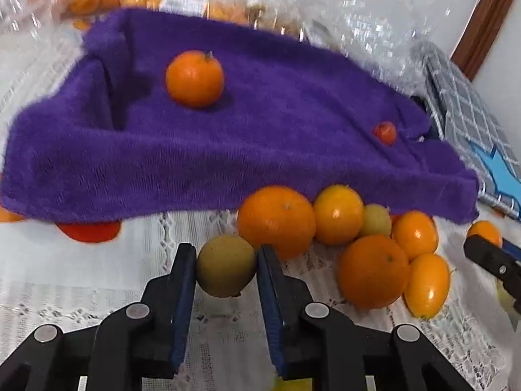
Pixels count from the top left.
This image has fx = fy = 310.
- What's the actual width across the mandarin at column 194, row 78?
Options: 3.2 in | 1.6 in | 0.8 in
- 1.6 in
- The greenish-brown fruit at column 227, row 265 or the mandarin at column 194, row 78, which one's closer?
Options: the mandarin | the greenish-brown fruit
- the greenish-brown fruit
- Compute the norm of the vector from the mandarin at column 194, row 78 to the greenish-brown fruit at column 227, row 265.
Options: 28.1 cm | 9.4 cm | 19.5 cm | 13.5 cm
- 13.5 cm
